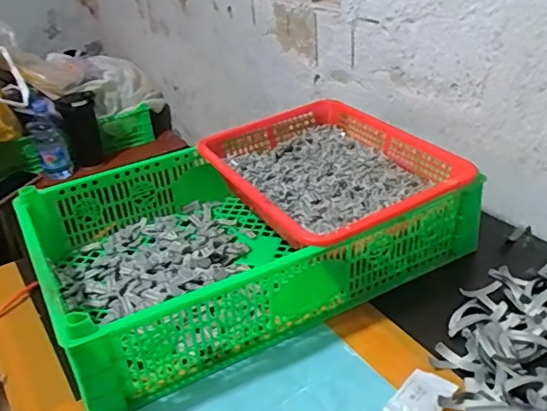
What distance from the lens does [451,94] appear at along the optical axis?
72.4 cm

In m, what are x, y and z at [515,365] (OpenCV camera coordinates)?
(0.219, 0.144, 0.497)

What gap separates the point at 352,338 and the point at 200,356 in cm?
15.4

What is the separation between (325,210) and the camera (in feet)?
2.206

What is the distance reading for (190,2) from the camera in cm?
126.8

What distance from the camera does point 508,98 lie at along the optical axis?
0.660 m

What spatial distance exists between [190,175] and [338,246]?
0.277 m

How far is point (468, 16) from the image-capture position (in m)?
0.665

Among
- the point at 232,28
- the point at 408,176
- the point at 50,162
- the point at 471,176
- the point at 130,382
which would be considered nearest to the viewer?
the point at 130,382

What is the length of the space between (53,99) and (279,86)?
1.898 ft

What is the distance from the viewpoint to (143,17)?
1450mm

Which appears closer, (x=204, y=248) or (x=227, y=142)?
(x=204, y=248)

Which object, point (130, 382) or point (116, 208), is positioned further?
point (116, 208)

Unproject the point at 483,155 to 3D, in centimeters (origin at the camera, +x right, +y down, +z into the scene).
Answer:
(27.3, -6.5, 71.7)

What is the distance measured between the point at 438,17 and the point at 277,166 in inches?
11.12

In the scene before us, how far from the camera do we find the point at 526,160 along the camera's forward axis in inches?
26.33

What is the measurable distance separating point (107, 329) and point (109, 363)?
0.111 ft

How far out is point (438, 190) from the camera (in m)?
0.574

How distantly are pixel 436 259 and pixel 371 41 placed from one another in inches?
13.92

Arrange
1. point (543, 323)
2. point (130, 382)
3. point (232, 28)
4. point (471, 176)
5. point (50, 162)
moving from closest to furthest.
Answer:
point (130, 382)
point (543, 323)
point (471, 176)
point (232, 28)
point (50, 162)

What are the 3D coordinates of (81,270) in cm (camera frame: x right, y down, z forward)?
(-22.3, 7.5, 64.0)

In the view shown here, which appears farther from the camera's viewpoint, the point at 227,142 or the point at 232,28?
the point at 232,28

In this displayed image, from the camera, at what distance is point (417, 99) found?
77.7 centimetres
